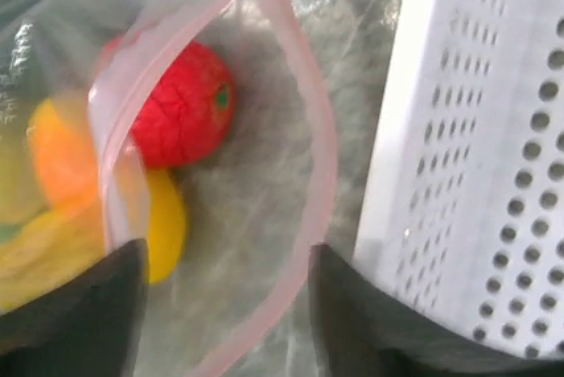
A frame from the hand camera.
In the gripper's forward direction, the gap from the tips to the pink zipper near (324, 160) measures 9 cm.
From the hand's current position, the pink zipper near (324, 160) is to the right.
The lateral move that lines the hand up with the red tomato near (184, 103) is 2 cm left.
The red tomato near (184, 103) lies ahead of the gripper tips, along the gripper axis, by 9 cm.
